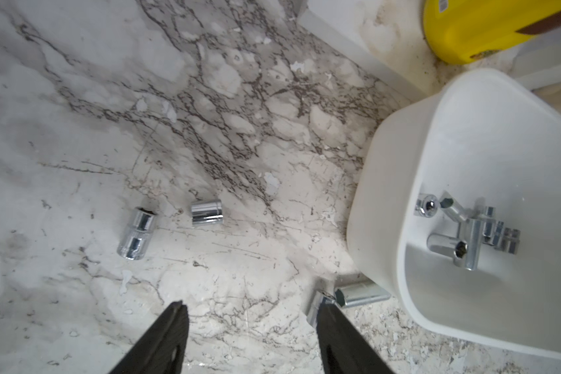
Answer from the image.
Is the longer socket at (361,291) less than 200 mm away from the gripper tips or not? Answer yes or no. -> yes
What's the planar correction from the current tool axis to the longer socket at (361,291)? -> right by 94 mm; down by 71 mm
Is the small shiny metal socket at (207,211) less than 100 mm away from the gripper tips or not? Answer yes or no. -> yes
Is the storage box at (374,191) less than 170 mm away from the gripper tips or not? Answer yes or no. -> yes
